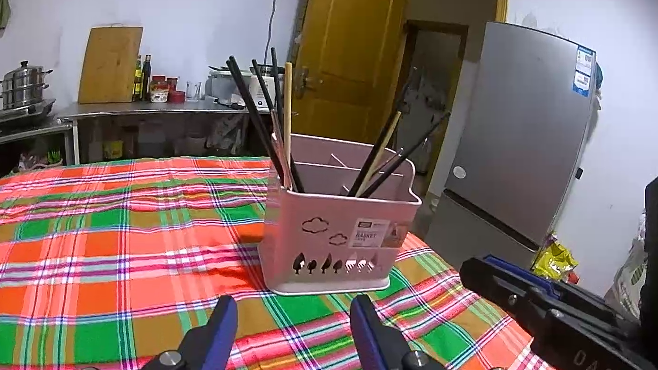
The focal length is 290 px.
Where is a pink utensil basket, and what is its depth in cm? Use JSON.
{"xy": [326, 240], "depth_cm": 26.9}
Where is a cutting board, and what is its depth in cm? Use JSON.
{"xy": [108, 67], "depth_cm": 113.3}
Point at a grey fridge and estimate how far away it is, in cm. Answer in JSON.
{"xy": [512, 172], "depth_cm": 81.5}
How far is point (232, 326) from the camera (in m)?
0.111
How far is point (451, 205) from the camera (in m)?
1.061
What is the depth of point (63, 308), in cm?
19.9
